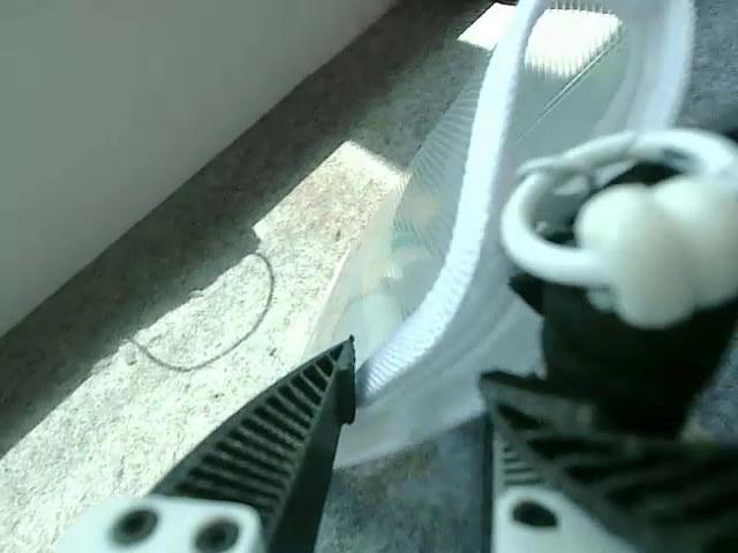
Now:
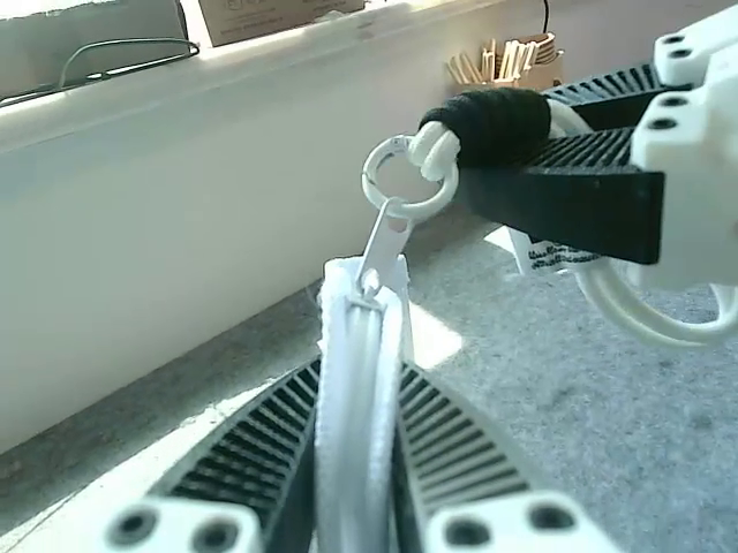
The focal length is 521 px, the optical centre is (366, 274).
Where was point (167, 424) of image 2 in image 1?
[77, 371]
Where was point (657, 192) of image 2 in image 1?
moved
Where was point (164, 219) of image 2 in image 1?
out of view
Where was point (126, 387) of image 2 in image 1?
[22, 322]
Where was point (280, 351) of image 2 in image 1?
[208, 248]
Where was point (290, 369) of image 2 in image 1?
[222, 273]
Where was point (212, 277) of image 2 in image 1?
[93, 158]
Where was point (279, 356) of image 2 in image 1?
[205, 256]
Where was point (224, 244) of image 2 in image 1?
[94, 109]
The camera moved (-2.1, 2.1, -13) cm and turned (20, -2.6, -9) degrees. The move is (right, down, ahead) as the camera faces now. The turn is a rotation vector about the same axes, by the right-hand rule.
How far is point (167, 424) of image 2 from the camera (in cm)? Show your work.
Same point in image 1: (77, 371)
Lens distortion: small
Corrected for the turn = (77, 371) rotated by (-20, 2.6, 9) degrees = (47, 522)
Disparity in x = 47 - 167 = -120 px
Pixels from centre = 47 - 366 = -319 px
Depth = (focal length * move right - pixels from centre * move ahead) / disparity = (521 * (-2.1) - (-319) * (-13)) / (-120) = (-1094.1 - 4147) / (-120) = -5241.1 / (-120) = 43.7 cm
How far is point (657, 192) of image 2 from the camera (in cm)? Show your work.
Same point in image 1: it moved, so can't triangulate
Depth by eye ~ 10.5 cm
